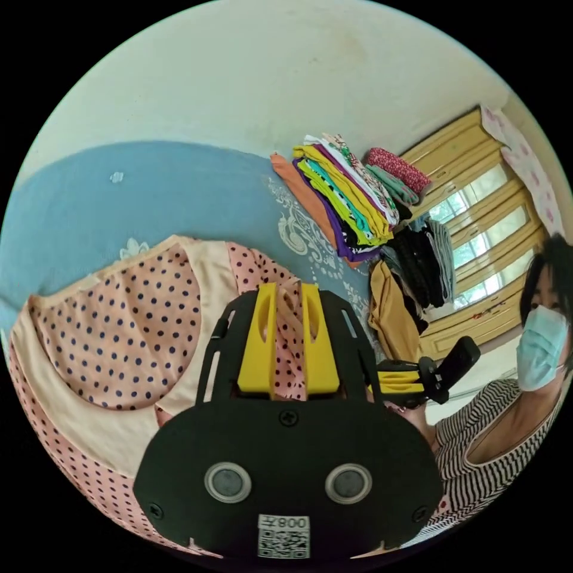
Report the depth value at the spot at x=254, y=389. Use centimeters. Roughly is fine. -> 6 cm
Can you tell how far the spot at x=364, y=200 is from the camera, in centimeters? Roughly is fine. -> 41 cm
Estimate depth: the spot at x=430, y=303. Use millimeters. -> 774 mm
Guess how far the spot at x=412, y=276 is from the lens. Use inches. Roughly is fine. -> 32 in
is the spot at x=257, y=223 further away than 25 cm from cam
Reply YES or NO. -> YES
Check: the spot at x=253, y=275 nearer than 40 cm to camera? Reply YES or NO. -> YES
